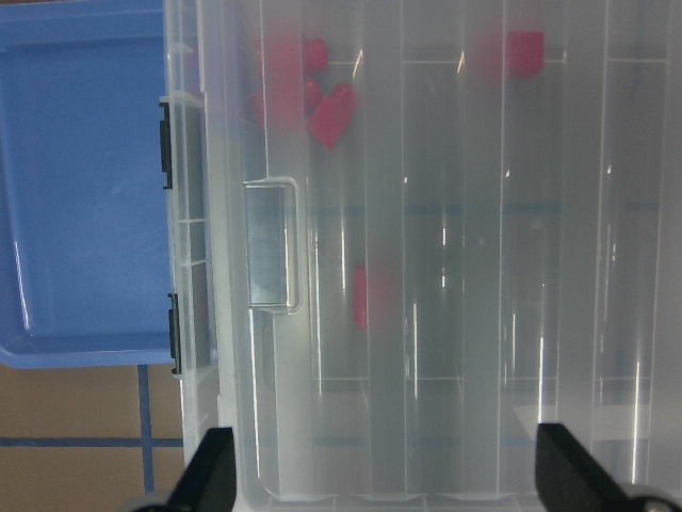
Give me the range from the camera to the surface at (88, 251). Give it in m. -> 0.475 m
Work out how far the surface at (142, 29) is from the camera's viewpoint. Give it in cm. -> 44.2 cm
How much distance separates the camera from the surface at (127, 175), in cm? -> 46.6 cm
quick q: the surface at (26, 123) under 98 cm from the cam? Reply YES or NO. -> YES
